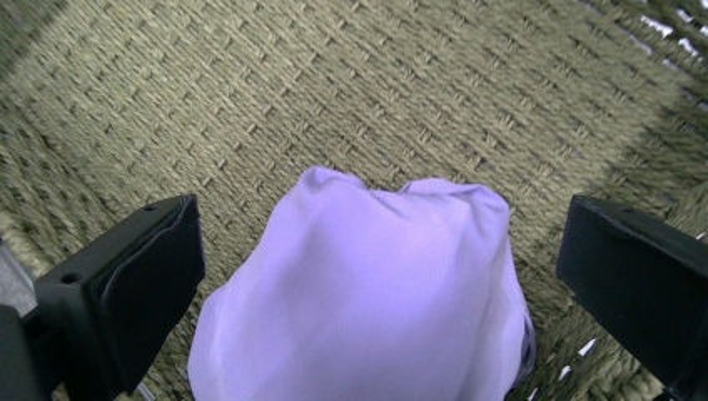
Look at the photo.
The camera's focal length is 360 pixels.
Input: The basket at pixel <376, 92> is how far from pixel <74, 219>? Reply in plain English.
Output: 16.0 cm or so.
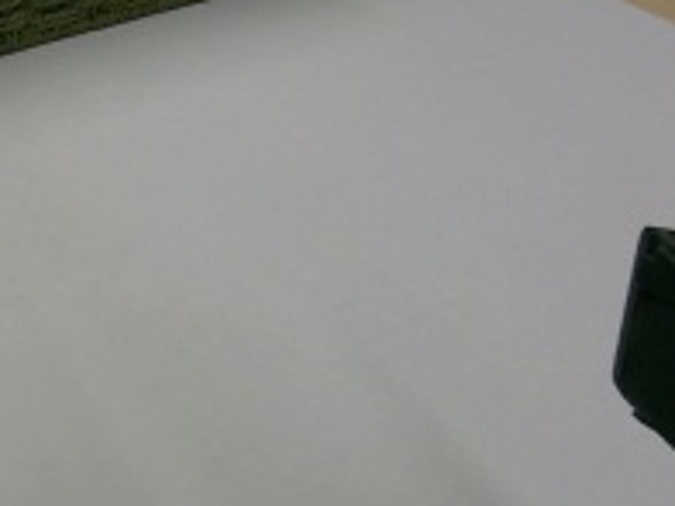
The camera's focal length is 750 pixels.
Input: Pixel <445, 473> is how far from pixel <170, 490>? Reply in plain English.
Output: 7.8 cm or so.
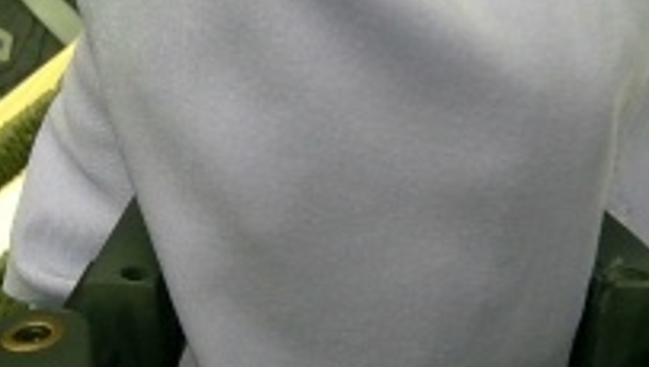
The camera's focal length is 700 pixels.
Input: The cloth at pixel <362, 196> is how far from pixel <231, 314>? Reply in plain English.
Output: 1.9 cm or so.
